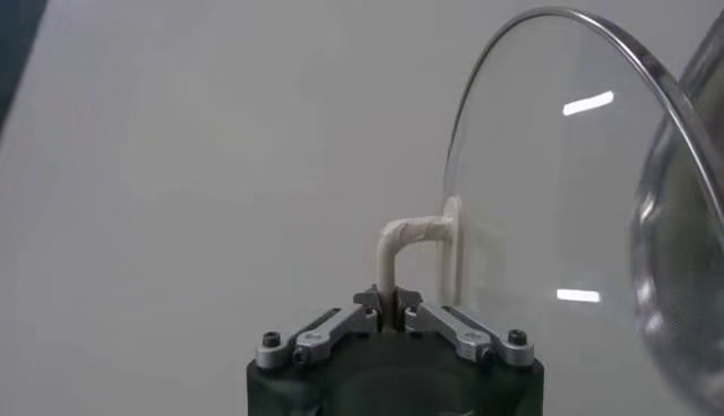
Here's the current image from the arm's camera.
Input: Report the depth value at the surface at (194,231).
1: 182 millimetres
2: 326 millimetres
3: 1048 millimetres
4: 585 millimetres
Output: 4
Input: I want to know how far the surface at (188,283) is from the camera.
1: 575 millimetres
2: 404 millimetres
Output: 1
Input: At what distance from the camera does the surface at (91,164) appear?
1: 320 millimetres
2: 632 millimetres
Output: 2
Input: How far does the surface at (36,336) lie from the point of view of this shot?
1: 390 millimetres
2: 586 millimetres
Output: 2
